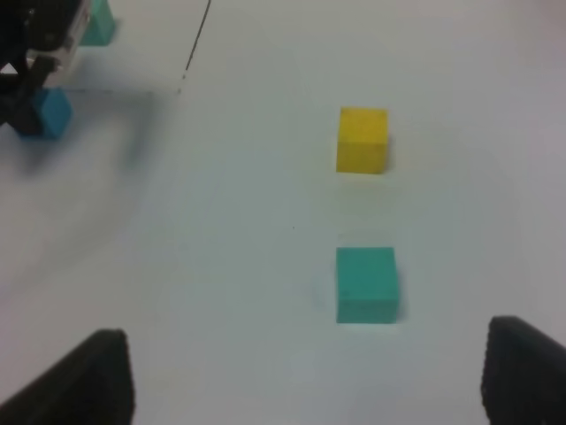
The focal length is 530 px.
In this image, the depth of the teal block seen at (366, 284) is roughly 35.9 cm.
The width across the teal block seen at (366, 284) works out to 4.2 cm.
